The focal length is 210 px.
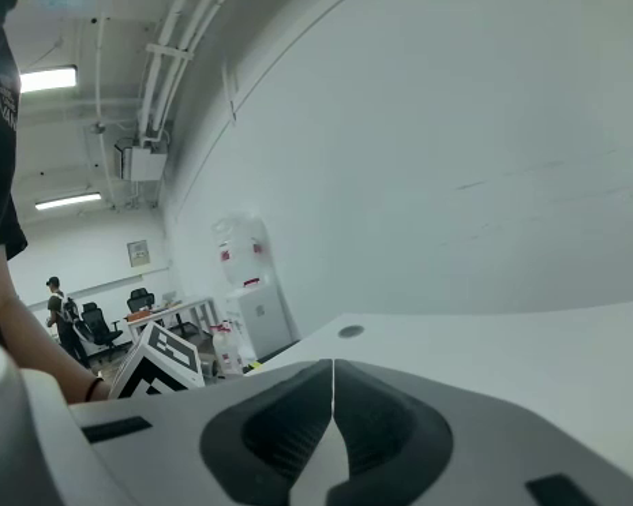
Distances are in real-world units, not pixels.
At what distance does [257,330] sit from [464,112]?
137.4cm

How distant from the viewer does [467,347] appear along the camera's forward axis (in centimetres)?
28.2

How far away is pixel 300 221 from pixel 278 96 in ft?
2.449

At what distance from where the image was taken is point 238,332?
3.960 ft

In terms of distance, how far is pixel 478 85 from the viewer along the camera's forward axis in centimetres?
41.8

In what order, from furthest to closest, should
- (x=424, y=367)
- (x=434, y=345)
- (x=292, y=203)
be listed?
(x=292, y=203) → (x=434, y=345) → (x=424, y=367)

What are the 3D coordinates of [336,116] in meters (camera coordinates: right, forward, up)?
(0.076, 0.801, 0.595)

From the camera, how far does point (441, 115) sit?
1.724 feet

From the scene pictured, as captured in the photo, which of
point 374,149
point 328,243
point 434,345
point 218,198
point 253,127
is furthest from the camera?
point 218,198

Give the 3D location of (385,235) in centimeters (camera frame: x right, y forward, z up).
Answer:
(26.1, 75.3, 6.9)

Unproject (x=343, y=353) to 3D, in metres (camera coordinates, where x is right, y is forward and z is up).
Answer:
(0.053, 0.405, -0.213)

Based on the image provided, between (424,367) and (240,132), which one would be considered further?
(240,132)

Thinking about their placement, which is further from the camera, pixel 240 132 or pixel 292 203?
pixel 240 132

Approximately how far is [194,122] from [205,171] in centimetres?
75.0

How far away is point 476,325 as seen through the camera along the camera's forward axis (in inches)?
12.95

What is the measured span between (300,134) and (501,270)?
102.9 centimetres

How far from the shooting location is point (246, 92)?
1.223 metres

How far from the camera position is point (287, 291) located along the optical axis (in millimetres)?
1254

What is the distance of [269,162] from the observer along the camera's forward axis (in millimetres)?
1161

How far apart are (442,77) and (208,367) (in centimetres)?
92.4

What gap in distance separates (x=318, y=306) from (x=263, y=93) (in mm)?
1330

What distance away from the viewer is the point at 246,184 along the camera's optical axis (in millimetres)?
1375

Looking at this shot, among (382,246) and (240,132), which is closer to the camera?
(382,246)
